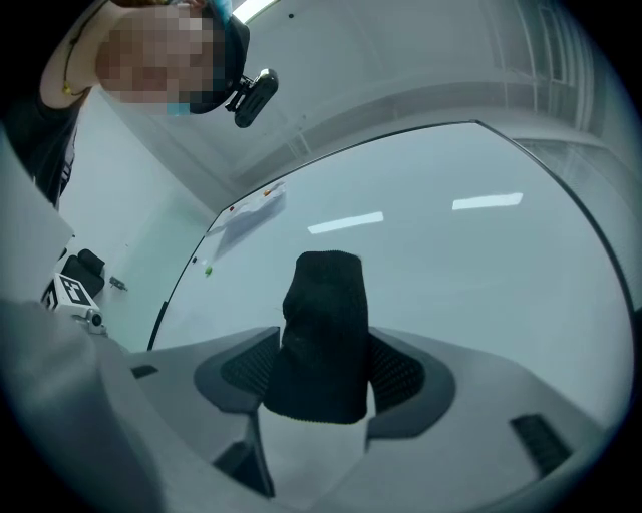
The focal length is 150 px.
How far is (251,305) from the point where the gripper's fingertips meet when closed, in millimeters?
158

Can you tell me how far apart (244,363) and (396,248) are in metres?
0.177

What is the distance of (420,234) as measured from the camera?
0.162 meters

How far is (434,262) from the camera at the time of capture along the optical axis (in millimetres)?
137

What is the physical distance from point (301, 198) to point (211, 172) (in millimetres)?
2295

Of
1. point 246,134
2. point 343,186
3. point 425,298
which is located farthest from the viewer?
point 246,134

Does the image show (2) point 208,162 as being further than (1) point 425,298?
Yes

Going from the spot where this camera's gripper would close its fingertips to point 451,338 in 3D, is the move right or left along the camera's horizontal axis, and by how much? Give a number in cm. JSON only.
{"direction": "right", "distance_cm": 11.7}

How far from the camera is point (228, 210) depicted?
0.675m

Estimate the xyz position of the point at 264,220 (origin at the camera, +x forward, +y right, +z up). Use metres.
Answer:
(0.381, -0.147, 0.089)

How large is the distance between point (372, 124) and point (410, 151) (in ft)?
5.506

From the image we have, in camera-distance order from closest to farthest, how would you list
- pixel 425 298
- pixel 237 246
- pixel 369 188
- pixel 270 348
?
pixel 270 348, pixel 425 298, pixel 369 188, pixel 237 246

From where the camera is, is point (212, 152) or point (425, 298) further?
point (212, 152)

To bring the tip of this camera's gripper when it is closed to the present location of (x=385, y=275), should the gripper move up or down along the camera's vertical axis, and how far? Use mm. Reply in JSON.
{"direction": "up", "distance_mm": 31}

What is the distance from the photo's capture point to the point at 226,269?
0.335 m

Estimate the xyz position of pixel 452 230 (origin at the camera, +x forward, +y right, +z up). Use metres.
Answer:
(0.144, 0.156, 0.028)

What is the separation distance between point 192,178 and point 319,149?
169.9cm

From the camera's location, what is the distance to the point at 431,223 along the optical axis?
0.532 feet

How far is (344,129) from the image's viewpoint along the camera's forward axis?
142.9 centimetres

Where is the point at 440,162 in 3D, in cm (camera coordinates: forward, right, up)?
(21.5, 22.7, 17.4)

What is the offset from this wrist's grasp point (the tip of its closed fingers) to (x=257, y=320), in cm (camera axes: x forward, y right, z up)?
(9.3, -8.3, -4.1)

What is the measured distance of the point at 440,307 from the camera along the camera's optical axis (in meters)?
0.112

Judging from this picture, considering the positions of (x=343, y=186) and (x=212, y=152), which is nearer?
(x=343, y=186)

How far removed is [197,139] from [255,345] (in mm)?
2620

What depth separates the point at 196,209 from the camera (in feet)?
5.177

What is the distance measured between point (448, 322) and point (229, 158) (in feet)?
8.451

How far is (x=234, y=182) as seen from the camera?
6.703ft
